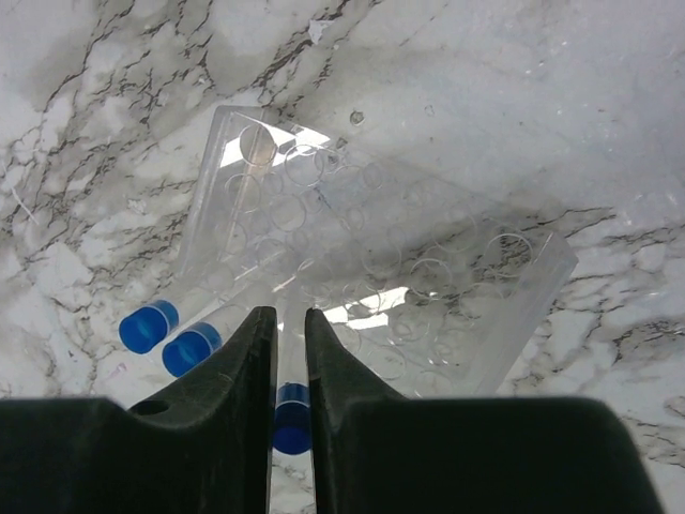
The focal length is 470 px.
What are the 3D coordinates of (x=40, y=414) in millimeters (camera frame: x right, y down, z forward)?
(-22, 12, 32)

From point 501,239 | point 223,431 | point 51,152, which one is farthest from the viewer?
point 51,152

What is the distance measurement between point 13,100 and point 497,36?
0.237 m

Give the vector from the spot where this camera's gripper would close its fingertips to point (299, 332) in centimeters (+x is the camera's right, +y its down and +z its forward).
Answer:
(-0.5, 1.6, 7.4)

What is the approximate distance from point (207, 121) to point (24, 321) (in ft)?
0.611

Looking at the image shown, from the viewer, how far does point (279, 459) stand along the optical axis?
250 mm

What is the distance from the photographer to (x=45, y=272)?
25.9 cm

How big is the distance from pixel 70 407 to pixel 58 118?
0.246 m

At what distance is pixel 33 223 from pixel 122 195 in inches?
2.70

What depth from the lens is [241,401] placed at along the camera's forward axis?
7.9cm

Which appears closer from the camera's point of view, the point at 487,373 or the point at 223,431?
the point at 223,431

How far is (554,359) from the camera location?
19.5 centimetres

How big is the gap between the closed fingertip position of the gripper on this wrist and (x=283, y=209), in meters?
0.072

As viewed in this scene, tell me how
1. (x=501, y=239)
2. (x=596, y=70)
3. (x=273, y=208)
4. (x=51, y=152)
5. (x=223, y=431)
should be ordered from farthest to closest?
(x=51, y=152)
(x=273, y=208)
(x=501, y=239)
(x=596, y=70)
(x=223, y=431)

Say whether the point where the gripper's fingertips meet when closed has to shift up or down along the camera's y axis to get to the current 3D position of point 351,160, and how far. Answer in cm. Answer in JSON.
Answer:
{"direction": "up", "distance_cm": 6.0}

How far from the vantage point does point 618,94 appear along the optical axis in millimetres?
164

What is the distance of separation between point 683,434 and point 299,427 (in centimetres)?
16.3

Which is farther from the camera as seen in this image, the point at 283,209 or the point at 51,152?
the point at 51,152

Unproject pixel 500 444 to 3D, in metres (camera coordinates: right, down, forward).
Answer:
(0.011, 0.013, 0.033)

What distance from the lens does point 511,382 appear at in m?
0.202

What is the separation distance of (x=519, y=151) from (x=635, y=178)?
39mm

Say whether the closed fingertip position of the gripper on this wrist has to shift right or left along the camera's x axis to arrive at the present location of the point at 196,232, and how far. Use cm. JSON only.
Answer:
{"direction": "left", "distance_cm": 5.5}

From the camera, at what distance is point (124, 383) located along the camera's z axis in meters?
0.266

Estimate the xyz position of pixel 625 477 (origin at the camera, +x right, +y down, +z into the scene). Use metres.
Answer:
(0.019, 0.015, 0.032)

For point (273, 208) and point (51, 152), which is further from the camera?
point (51, 152)

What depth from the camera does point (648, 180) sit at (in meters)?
0.169

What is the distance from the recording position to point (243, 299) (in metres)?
0.226
